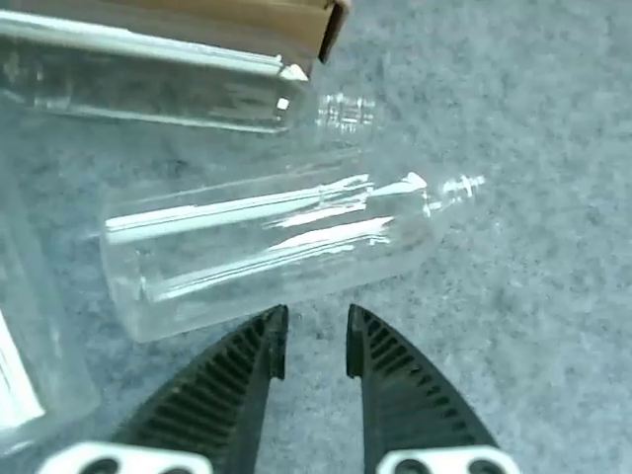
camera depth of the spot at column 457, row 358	6.1in
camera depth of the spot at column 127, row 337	5.3in
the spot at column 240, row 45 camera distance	5.9in
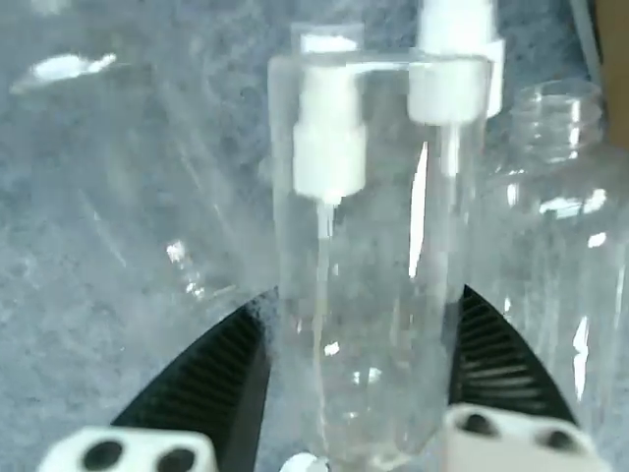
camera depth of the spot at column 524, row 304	6.5in
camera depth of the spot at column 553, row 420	3.1in
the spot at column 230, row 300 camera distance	6.3in
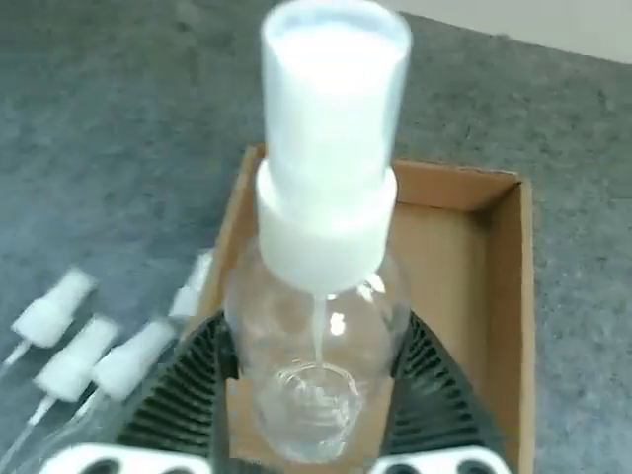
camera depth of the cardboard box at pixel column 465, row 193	10.0in
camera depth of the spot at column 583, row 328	9.6in
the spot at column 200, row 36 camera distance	13.2in
